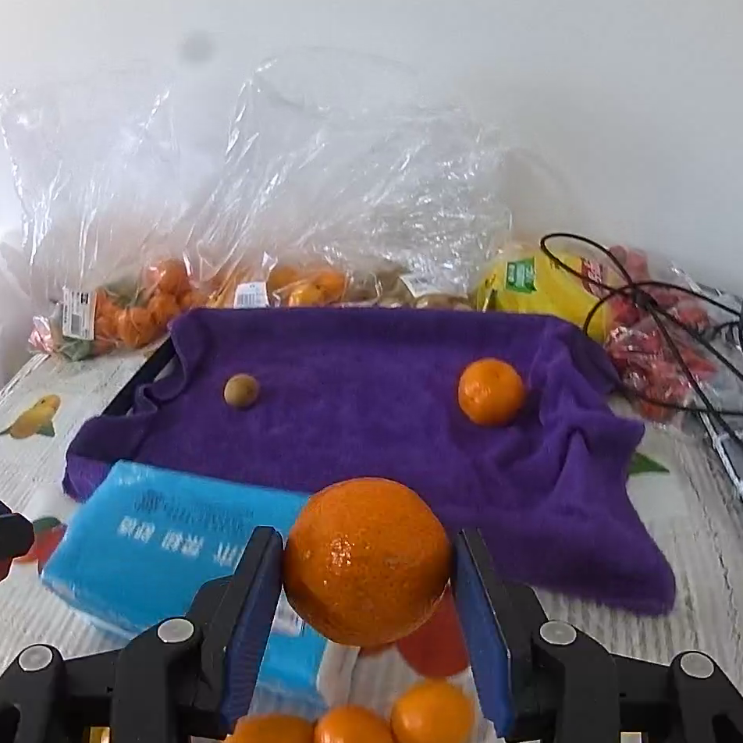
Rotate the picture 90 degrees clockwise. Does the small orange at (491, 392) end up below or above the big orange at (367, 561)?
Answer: Below.
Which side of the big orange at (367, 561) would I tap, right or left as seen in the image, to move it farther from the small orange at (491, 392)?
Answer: Right.
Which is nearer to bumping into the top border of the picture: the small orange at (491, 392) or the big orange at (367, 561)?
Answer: The small orange.
